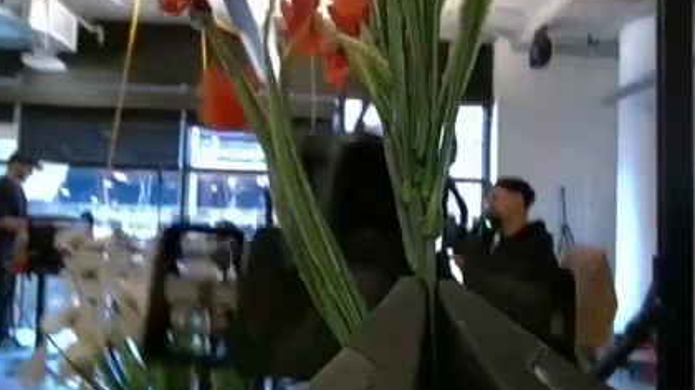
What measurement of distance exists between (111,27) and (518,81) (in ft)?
11.469

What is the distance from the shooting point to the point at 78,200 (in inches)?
175.73

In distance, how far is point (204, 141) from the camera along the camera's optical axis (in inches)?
179.01

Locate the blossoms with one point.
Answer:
[318,2]

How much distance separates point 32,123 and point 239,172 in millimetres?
1783

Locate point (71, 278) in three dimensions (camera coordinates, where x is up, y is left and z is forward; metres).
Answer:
(-0.060, 0.197, 0.393)

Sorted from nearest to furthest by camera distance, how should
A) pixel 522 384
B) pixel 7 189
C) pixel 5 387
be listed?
pixel 522 384, pixel 5 387, pixel 7 189

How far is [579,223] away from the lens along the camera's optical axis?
14.211 feet

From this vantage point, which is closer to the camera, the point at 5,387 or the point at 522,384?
the point at 522,384

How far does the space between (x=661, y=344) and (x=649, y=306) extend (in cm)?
5.0

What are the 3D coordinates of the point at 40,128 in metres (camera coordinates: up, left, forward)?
(0.553, 2.542, 4.611)

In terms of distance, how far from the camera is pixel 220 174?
449.3 centimetres

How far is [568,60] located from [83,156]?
4.209 meters

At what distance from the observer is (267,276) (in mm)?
195

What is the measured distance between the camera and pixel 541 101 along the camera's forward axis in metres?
4.602

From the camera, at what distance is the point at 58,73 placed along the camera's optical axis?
4.617 meters

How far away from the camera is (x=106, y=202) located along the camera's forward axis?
176.33 inches

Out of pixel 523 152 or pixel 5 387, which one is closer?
pixel 5 387
